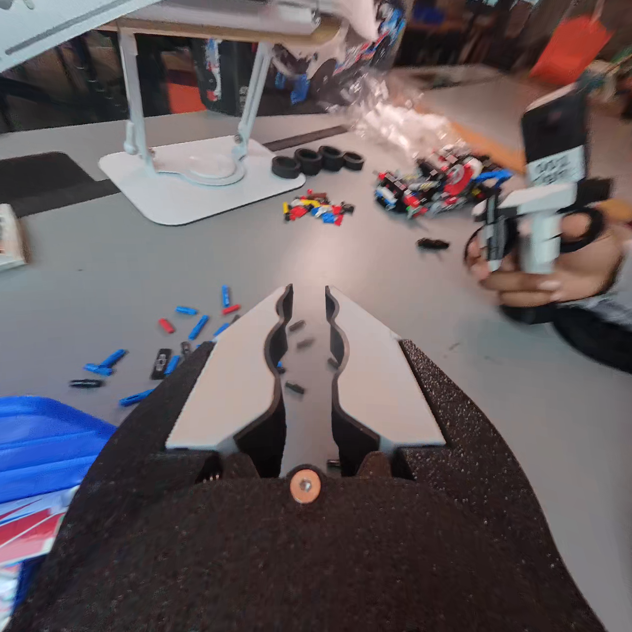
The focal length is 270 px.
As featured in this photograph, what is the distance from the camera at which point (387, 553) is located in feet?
0.142

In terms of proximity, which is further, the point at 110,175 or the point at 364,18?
the point at 364,18

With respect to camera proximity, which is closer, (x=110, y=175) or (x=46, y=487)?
(x=46, y=487)

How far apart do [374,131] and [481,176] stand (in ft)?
0.783

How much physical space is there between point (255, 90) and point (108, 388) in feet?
1.227

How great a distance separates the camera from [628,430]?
24.2 centimetres

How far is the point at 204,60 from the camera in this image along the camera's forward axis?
434 millimetres

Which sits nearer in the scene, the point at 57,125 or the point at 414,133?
the point at 414,133

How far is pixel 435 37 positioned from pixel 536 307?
4.240m

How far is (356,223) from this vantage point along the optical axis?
0.358m

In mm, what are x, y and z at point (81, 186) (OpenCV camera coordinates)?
(-264, -146, 298)

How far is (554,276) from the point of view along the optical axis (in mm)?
241

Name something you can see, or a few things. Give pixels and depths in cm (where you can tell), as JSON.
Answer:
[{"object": "partly built brick model", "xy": [441, 188], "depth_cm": 39.8}, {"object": "clear plastic bag", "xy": [393, 113]}, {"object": "grey table", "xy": [376, 273], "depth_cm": 30.6}]

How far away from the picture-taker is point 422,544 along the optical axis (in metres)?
0.044

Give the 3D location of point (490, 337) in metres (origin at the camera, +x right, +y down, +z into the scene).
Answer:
(0.183, 0.023, 0.279)

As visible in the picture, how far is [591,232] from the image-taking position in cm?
19.8

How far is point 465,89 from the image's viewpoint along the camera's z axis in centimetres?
90.2

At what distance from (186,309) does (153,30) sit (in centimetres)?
21.6
